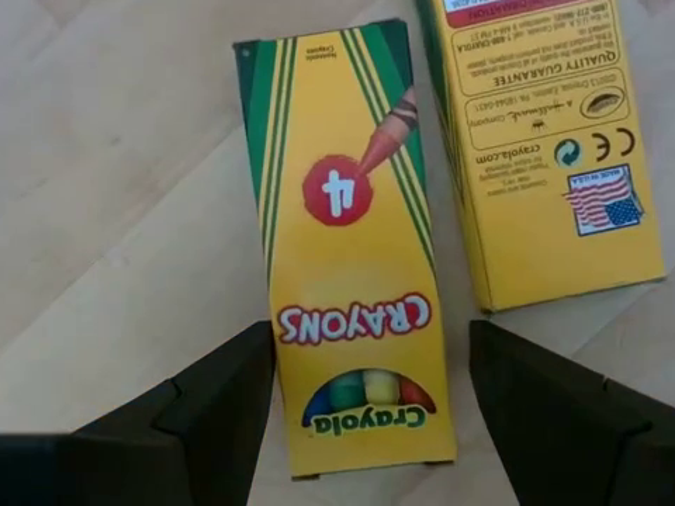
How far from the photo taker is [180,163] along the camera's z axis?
97 mm

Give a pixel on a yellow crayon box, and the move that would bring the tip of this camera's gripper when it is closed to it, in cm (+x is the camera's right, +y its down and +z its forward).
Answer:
[345, 241], offset (-0.6, -2.3, -1.6)

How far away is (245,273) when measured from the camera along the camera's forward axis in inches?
3.95

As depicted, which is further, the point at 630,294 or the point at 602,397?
the point at 630,294

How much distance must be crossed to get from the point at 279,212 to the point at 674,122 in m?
0.08

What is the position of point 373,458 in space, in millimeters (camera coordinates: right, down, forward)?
(8, 44, 96)

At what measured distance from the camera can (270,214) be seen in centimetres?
9.4

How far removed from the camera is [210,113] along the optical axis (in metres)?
0.10

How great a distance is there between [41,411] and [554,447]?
0.358ft

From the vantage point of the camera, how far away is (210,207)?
3.87 inches

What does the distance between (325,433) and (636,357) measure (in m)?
0.07

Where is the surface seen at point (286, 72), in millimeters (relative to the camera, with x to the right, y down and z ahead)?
(-10, -36, 91)

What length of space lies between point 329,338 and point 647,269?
0.07 meters

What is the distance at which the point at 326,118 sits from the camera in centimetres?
9.2

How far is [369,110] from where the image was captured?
0.09 meters

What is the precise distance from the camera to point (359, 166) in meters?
0.09

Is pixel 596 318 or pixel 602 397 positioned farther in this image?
pixel 596 318
